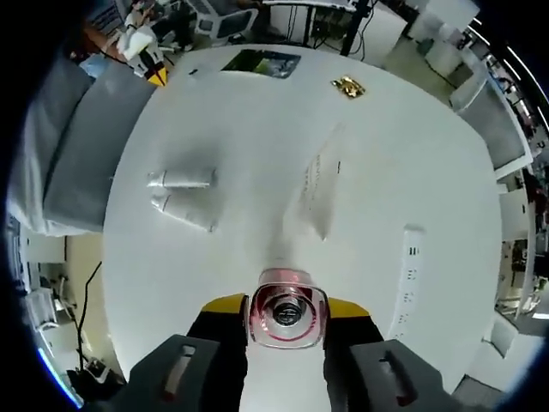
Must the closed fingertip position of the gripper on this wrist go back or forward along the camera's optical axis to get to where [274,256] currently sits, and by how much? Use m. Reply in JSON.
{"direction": "forward", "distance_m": 0.114}

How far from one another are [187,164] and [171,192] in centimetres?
5.4

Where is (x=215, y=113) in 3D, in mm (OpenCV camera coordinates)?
(-125, -181, 269)

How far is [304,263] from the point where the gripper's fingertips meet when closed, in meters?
0.117

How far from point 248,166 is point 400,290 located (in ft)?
1.054

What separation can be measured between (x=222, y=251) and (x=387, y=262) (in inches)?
9.89

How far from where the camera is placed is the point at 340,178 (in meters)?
0.265

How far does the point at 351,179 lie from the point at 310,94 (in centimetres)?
18.3

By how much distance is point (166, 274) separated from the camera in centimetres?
22.6

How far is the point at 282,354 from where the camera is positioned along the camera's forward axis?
22.1cm

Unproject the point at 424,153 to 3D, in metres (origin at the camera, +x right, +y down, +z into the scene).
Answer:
(0.298, -0.134, 0.290)

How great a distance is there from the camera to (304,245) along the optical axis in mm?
247

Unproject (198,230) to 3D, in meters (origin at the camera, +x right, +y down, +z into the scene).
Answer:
(-0.125, 0.022, 0.239)

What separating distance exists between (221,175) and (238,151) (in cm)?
4.6

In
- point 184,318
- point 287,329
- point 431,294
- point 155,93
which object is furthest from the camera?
point 155,93

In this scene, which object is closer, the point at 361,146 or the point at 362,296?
the point at 362,296

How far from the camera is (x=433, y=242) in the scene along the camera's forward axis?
0.263m

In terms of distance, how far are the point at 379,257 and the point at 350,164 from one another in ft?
0.509

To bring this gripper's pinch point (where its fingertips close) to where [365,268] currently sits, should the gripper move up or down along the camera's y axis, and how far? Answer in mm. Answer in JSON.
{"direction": "down", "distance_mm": 25}

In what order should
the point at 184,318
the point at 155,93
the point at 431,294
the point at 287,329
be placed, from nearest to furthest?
the point at 287,329 < the point at 184,318 < the point at 431,294 < the point at 155,93

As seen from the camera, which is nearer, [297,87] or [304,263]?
[304,263]

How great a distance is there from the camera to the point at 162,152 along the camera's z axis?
253 mm

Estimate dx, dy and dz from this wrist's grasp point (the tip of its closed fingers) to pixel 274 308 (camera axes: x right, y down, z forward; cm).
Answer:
(-1.8, -0.4, -3.8)

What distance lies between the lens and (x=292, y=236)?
24.7 centimetres

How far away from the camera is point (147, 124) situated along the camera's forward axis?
0.853 ft

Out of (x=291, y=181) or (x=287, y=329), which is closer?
(x=287, y=329)

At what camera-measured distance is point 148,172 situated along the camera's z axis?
0.807ft
